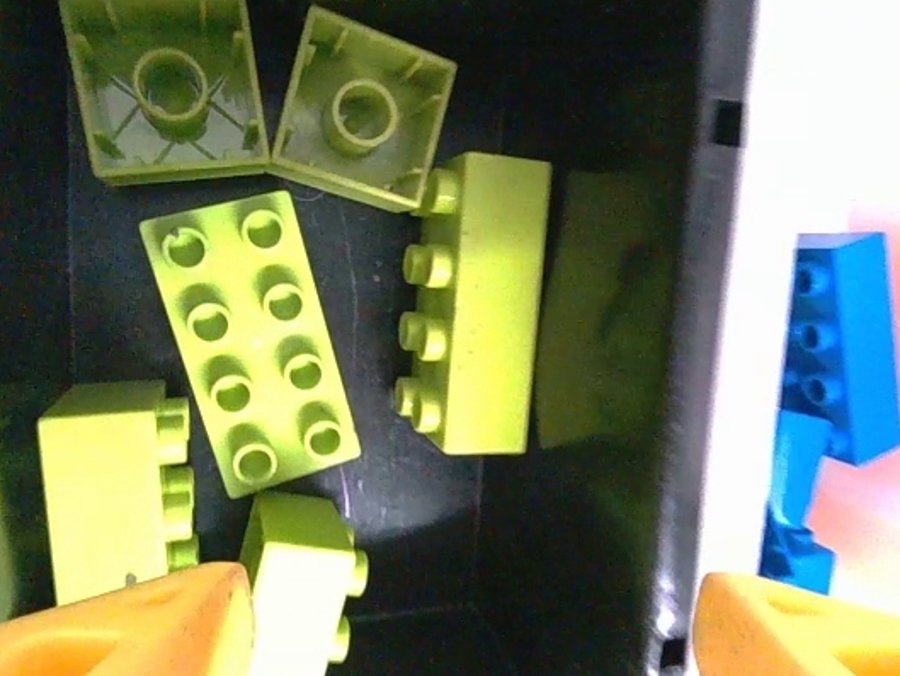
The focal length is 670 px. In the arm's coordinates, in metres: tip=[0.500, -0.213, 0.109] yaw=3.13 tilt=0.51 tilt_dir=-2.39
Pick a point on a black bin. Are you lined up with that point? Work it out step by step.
Black bin: pixel (693, 368)
Spot straight below the gripper: (353, 459)
Error right in the image ≈ 0.041 m
Error up in the image ≈ 0.031 m
Image right, in the arm's axes = (cos(yaw), sin(yaw)) = (cos(3.13), sin(3.13)) = (-1.000, 0.012)
Image up, in the arm's axes = (-sin(yaw), cos(yaw)) = (-0.012, -1.000)
Move = error right × image right + error up × image up = 0.041 × (-1.000, 0.012) + 0.031 × (-0.012, -1.000) = (-0.041, -0.031) m
Goal = tip + move = (0.500, -0.213) + (-0.041, -0.031) = (0.459, -0.244) m
Length of the move = √((-0.041)² + (-0.031)²) = 0.051 m
Lined up (within 0.02 m)? 0.051 ≥ 0.02, so no
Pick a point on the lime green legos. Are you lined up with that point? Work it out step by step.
Lime green legos: pixel (250, 341)
Spot straight below the gripper: (353, 459)
Error right in the image ≈ -0.024 m
Error up in the image ≈ 0.032 m
Image right, in the arm's axes = (cos(yaw), sin(yaw)) = (cos(3.13), sin(3.13)) = (-1.000, 0.012)
Image up, in the arm's axes = (-sin(yaw), cos(yaw)) = (-0.012, -1.000)
Move = error right × image right + error up × image up = -0.024 × (-1.000, 0.012) + 0.032 × (-0.012, -1.000) = (0.024, -0.032) m
Goal = tip + move = (0.500, -0.213) + (0.024, -0.032) = (0.524, -0.245) m
Length of the move = √(0.024² + (-0.032)²) = 0.040 m
Lined up (within 0.02 m)? 0.040 ≥ 0.02, so no
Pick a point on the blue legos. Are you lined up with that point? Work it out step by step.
Blue legos: pixel (841, 351)
Spot straight below the gripper: (353, 459)
Error right in the image ≈ 0.127 m
Error up in the image ≈ 0.026 m
Image right, in the arm's axes = (cos(yaw), sin(yaw)) = (cos(3.13), sin(3.13)) = (-1.000, 0.012)
Image up, in the arm's axes = (-sin(yaw), cos(yaw)) = (-0.012, -1.000)
Move = error right × image right + error up × image up = 0.127 × (-1.000, 0.012) + 0.026 × (-0.012, -1.000) = (-0.127, -0.024) m
Goal = tip + move = (0.500, -0.213) + (-0.127, -0.024) = (0.373, -0.237) m
Length of the move = √((-0.127)² + (-0.024)²) = 0.129 m
Lined up (within 0.02 m)? 0.129 ≥ 0.02, so no
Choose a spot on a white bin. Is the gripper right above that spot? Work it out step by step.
White bin: pixel (890, 148)
Spot straight below the gripper: (353, 459)
Error right in the image ≈ 0.160 m
Error up in the image ≈ 0.086 m
Image right, in the arm's axes = (cos(yaw), sin(yaw)) = (cos(3.13), sin(3.13)) = (-1.000, 0.012)
Image up, in the arm's axes = (-sin(yaw), cos(yaw)) = (-0.012, -1.000)
Move = error right × image right + error up × image up = 0.160 × (-1.000, 0.012) + 0.086 × (-0.012, -1.000) = (-0.161, -0.084) m
Goal = tip + move = (0.500, -0.213) + (-0.161, -0.084) = (0.339, -0.297) m
Length of the move = √((-0.161)² + (-0.084)²) = 0.182 m
Lined up (within 0.02 m)? 0.182 ≥ 0.02, so no
